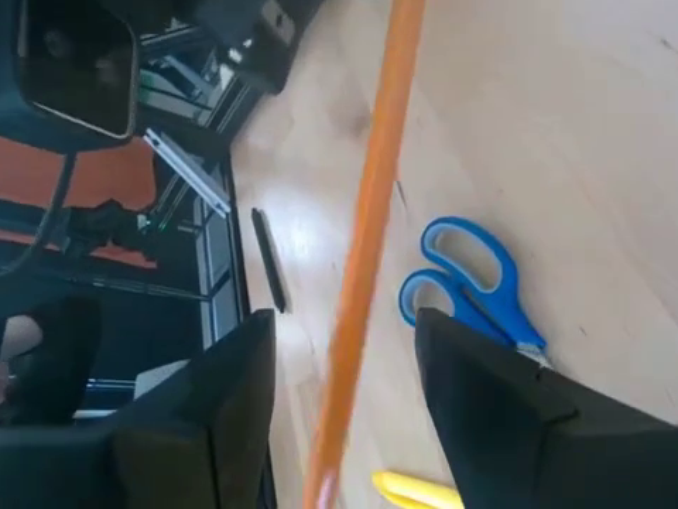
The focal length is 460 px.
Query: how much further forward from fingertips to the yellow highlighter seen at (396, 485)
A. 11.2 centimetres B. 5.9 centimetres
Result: A
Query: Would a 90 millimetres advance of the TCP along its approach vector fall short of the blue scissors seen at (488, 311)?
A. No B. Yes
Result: B
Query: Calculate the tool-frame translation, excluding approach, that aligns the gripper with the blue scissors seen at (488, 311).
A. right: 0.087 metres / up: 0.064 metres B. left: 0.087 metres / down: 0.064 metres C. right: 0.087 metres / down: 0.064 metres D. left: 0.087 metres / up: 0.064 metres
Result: C
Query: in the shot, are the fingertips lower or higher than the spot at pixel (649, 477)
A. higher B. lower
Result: A
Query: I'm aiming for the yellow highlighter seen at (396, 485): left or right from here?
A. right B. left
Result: A
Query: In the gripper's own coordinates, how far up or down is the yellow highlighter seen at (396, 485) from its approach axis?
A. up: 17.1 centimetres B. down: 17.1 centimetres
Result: B
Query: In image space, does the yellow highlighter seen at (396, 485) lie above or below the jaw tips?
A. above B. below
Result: B
